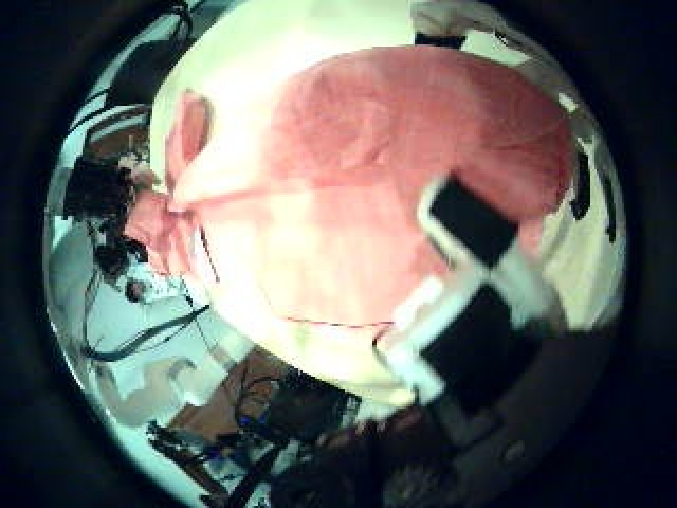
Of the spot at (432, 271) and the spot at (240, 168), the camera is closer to the spot at (432, 271).
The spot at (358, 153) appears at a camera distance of 9.3 cm.
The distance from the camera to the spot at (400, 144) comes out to 8.1 cm.
